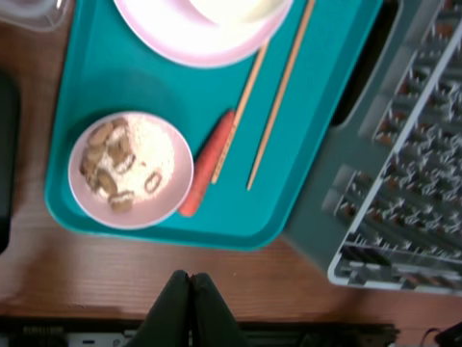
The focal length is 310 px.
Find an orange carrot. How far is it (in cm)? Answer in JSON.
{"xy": [206, 162], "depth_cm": 34.6}
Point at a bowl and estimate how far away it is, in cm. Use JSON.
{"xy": [150, 211], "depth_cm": 33.5}
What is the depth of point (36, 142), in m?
0.312
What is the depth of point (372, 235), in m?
0.468
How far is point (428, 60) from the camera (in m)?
0.303
